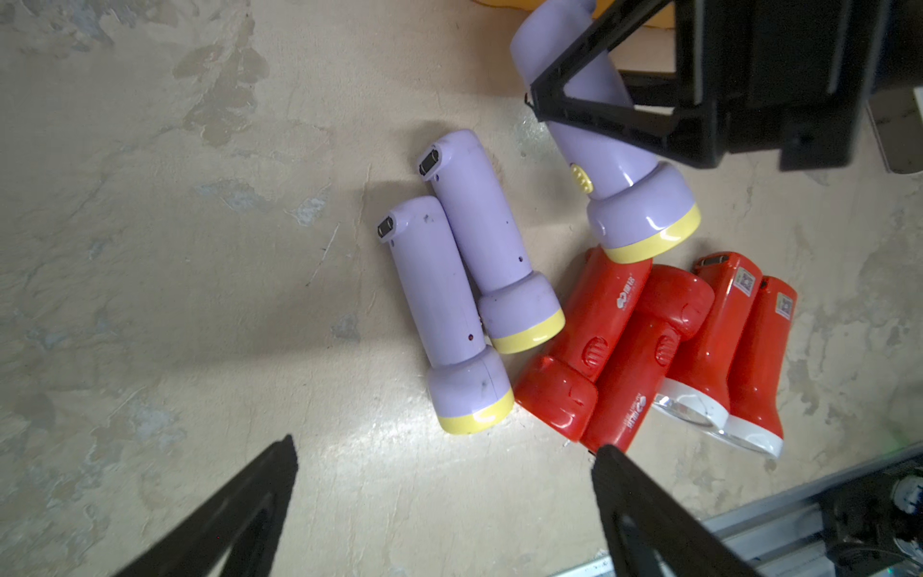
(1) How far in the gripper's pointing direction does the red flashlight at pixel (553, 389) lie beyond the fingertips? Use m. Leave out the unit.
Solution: 0.073
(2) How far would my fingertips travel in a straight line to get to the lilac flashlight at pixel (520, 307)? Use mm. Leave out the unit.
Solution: 95
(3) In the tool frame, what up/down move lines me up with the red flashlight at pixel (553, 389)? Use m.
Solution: 0.044 down
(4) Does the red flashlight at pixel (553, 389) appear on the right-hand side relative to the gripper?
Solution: yep
